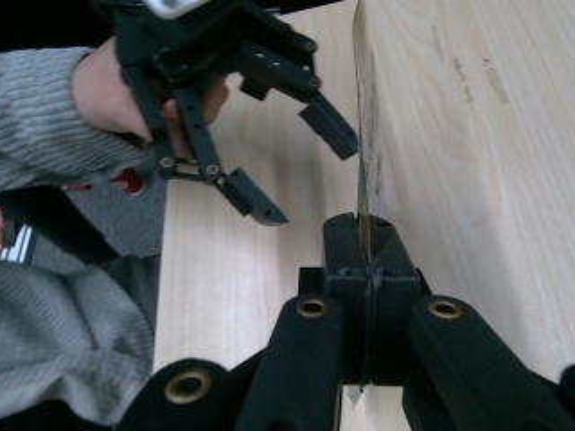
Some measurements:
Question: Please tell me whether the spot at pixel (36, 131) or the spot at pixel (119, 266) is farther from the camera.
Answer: the spot at pixel (119, 266)

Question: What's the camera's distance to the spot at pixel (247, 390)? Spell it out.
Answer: sixty-four millimetres

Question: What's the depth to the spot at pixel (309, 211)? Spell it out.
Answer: three hundred one millimetres

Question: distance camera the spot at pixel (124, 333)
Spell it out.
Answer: three hundred sixty-four millimetres

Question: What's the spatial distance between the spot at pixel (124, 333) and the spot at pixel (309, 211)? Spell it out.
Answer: two hundred eight millimetres

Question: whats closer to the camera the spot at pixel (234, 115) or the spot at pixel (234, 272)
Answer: the spot at pixel (234, 272)

